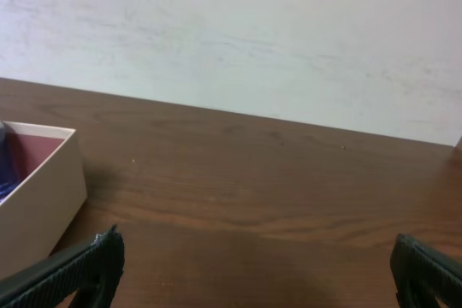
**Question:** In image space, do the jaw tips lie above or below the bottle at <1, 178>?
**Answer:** below

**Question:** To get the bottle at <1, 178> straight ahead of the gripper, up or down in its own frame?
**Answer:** down

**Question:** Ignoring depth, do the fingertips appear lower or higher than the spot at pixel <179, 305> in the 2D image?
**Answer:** higher

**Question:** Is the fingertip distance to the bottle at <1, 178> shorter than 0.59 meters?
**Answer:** yes

